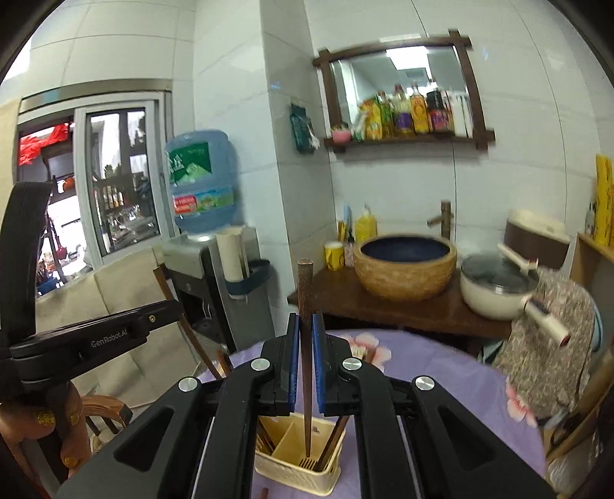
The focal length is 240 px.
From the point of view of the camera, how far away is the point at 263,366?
7.6cm

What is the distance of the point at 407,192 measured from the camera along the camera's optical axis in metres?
0.951

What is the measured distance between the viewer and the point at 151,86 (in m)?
0.688

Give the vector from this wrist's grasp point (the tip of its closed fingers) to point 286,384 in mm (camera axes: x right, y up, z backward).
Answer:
(-8, -6, 58)

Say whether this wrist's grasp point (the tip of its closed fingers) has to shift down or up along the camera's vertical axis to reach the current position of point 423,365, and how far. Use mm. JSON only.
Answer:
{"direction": "down", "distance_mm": 205}

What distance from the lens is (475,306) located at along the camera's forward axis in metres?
0.554

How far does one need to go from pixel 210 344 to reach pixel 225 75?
119.0cm

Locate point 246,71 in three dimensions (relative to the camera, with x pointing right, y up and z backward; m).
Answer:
(-0.240, 0.748, -0.697)

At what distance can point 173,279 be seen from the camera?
0.914 meters

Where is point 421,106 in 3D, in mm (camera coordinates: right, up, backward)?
(452, 598, -706)

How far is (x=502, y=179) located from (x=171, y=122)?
150.4cm

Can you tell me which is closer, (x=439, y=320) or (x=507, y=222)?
(x=439, y=320)

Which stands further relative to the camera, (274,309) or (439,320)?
(274,309)

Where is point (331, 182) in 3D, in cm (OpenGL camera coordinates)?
(12.1, 37.7, -112.2)

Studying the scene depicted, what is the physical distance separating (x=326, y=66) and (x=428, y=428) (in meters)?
1.285

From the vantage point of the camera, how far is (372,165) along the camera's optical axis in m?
0.996

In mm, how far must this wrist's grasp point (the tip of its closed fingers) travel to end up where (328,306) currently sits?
679

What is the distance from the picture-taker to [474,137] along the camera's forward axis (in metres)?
0.648

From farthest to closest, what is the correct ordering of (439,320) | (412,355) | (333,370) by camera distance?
(439,320), (412,355), (333,370)

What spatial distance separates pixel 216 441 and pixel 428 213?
1.077m

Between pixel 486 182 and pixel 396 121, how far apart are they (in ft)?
1.509

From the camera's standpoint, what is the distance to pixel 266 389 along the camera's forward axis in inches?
2.74

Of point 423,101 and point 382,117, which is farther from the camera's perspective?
point 382,117

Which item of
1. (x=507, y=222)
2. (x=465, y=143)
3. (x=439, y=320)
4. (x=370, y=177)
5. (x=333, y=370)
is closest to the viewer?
(x=333, y=370)

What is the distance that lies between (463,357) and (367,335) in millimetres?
265

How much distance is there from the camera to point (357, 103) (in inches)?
35.97

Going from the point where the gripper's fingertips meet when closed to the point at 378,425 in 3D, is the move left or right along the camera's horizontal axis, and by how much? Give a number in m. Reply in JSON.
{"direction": "right", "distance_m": 0.018}
